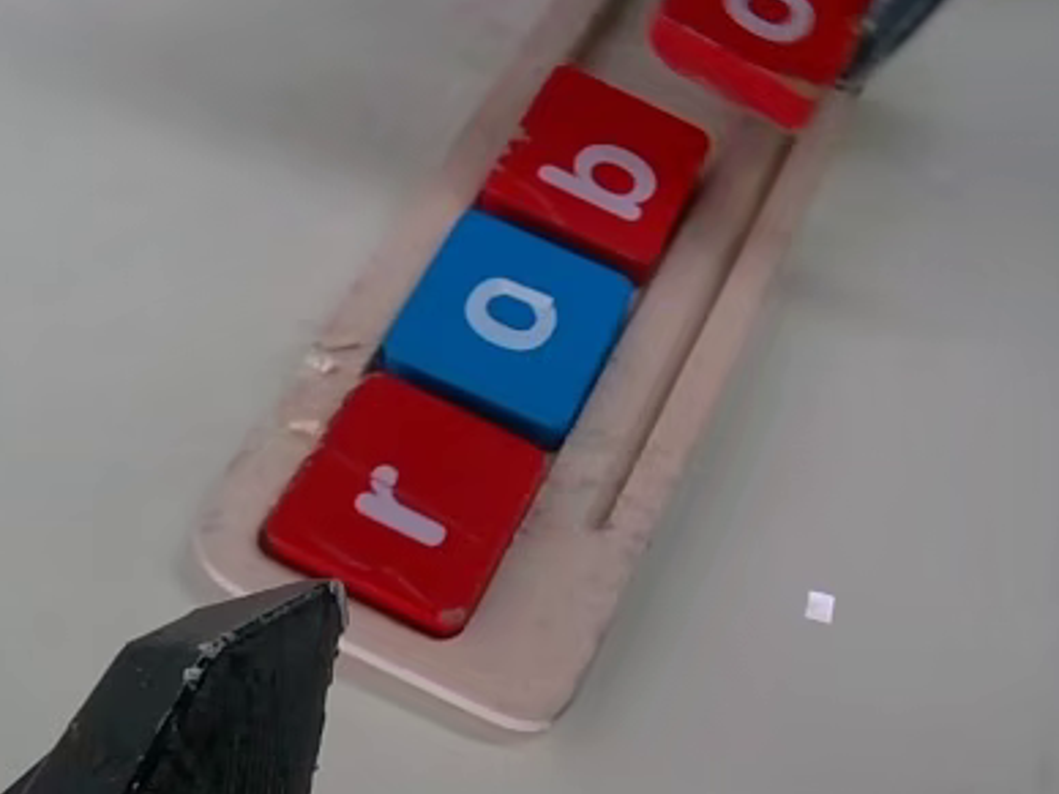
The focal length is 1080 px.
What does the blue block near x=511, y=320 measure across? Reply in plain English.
To fit around the blue block near x=511, y=320, the fingers should spread 3.1 cm.

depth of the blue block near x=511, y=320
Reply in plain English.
The blue block near x=511, y=320 sits 16.9 cm from the camera.

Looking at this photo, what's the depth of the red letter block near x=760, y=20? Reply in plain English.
The red letter block near x=760, y=20 sits 17.1 cm from the camera.

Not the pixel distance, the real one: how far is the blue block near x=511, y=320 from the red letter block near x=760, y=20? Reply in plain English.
Measured point to point, the blue block near x=511, y=320 and the red letter block near x=760, y=20 are 6.3 cm apart.

